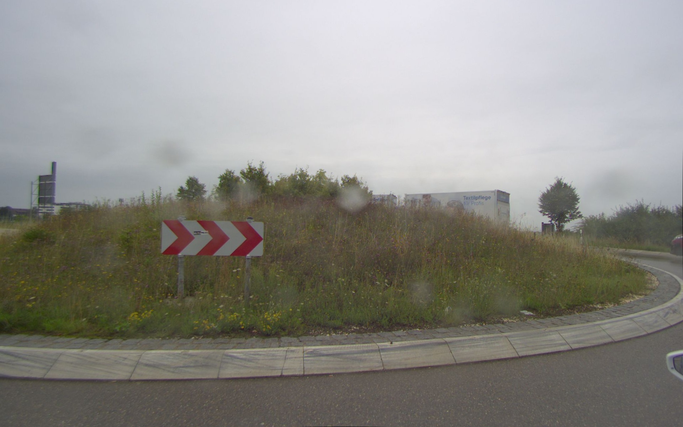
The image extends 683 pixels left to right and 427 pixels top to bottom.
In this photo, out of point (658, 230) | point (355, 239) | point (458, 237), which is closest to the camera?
point (355, 239)

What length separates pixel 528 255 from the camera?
795 centimetres

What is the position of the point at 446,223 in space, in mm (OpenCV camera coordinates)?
(2944, 199, 10086)

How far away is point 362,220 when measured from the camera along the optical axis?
9279mm

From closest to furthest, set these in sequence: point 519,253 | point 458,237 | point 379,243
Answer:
point 379,243, point 519,253, point 458,237

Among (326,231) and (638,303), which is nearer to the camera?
(638,303)

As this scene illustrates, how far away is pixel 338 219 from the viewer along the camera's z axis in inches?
364

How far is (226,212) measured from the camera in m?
5.45

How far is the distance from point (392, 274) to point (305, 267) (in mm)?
1590

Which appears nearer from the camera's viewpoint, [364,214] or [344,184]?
[364,214]

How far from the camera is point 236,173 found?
47.1ft

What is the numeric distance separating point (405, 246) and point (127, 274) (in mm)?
4836

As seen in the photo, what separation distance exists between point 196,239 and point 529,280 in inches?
234

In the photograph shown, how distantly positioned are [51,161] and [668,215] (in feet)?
160

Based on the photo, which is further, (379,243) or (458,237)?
(458,237)

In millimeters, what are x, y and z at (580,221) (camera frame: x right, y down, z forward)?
(20354, 409, 30229)

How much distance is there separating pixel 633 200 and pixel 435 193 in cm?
1804

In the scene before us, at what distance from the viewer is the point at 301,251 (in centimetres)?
668

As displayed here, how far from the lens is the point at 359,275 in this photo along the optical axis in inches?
254

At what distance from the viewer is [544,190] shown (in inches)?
1372

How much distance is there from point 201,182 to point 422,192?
27.7 metres

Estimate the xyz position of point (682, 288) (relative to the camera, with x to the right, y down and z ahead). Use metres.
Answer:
(6.94, 1.42, 7.18)

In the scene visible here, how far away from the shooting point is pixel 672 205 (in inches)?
1126
